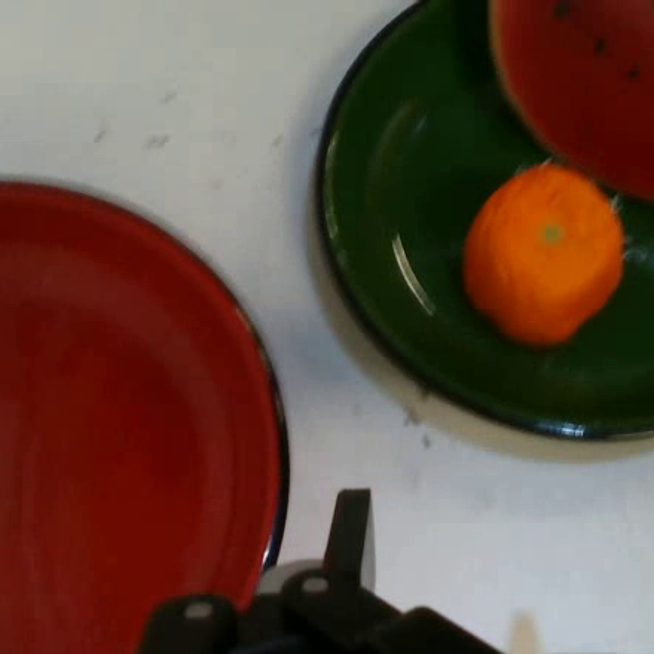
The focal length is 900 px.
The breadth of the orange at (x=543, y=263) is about 0.07 m.
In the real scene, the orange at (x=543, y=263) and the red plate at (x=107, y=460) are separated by 0.19 m, point to point.
